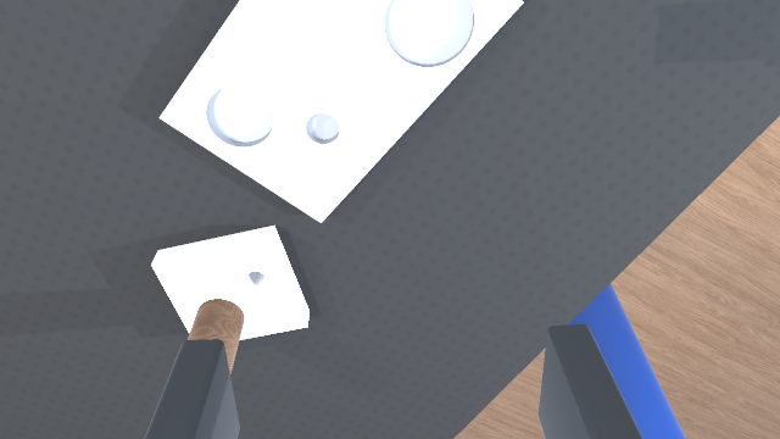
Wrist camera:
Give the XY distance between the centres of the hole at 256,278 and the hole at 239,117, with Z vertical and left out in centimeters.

About 9.1 centimeters.

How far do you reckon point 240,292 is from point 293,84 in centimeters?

About 12.2 centimeters.

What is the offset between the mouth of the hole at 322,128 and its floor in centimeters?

About 0.5 centimeters.

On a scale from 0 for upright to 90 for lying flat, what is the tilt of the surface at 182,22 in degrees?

About 90°.

